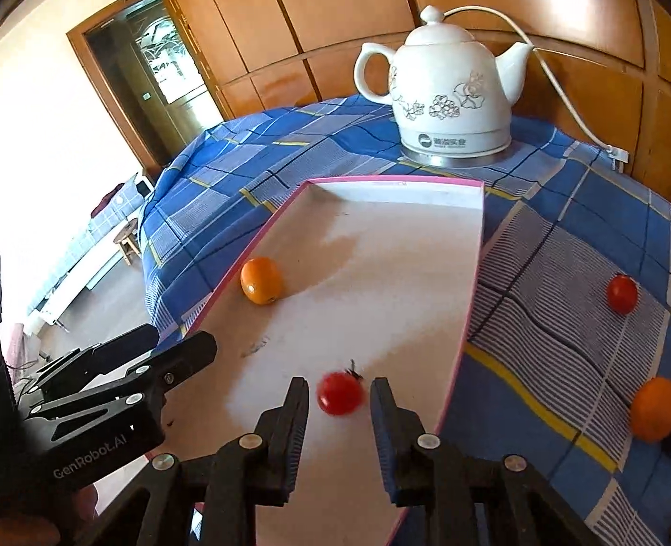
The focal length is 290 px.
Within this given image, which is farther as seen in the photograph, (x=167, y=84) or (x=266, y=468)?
(x=167, y=84)

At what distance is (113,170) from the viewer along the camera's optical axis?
188.1 cm

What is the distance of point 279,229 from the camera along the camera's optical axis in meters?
0.284

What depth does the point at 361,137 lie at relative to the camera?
415mm

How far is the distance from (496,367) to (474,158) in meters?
0.248

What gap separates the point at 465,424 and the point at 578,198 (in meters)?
0.256

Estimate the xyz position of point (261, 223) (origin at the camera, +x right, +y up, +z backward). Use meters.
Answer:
(-0.085, 0.058, -0.326)

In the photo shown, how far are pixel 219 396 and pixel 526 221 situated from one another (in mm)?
288

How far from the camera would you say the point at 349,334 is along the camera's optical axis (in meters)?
0.195

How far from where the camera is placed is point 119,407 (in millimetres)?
70

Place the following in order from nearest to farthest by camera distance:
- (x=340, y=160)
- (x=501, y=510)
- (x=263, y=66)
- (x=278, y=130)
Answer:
(x=501, y=510) < (x=340, y=160) < (x=278, y=130) < (x=263, y=66)

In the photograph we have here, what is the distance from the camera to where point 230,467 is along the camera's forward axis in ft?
0.193

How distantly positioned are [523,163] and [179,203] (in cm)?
59.4

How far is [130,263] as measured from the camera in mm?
1707

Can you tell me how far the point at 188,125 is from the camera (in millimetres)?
3391

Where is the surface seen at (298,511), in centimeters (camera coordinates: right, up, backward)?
(-2.2, -13.1, -12.1)

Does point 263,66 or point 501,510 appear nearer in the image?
point 501,510

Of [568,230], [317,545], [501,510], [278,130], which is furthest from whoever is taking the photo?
[278,130]

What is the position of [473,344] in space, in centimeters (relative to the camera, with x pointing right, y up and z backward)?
(8.4, -4.2, -16.0)

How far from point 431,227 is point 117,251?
94.97 inches

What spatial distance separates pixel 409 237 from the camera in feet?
0.795

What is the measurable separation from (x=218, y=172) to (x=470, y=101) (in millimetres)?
506
